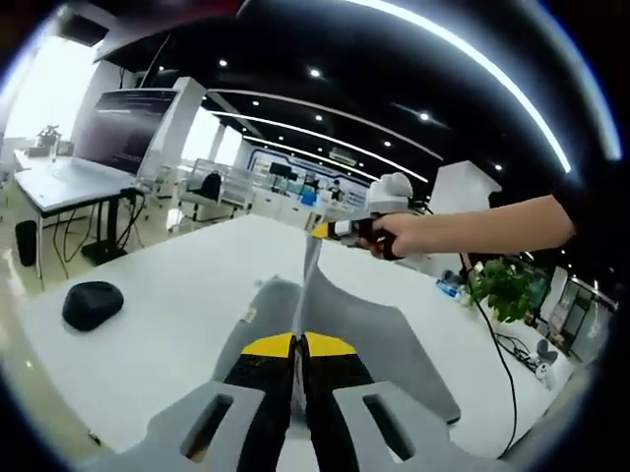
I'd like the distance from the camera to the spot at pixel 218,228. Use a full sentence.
The camera is separated from the spot at pixel 218,228 by 68.2 centimetres.
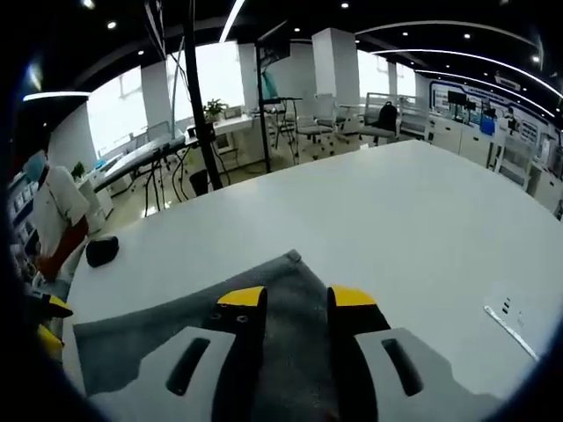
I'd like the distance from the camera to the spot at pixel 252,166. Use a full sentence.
The camera is separated from the spot at pixel 252,166 by 267.1 centimetres.
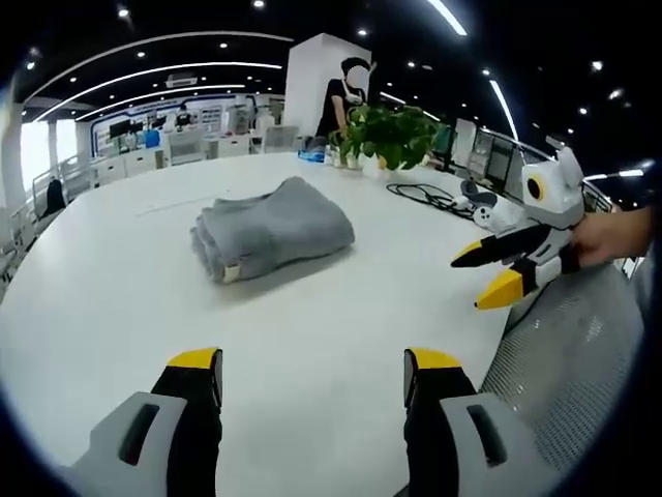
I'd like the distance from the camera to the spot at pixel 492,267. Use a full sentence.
The camera is separated from the spot at pixel 492,267 by 32.2 centimetres.
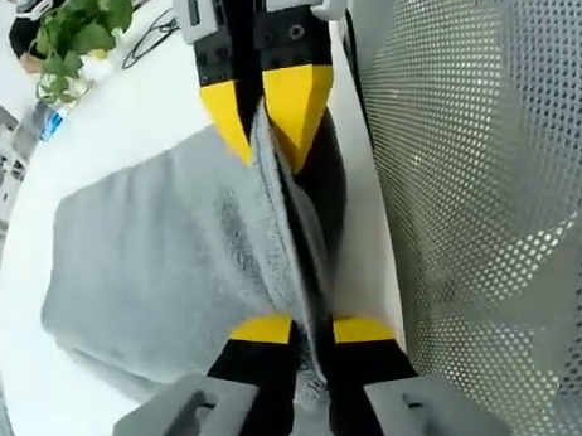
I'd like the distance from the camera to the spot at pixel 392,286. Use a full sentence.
The camera is separated from the spot at pixel 392,286 by 12.2 centimetres.
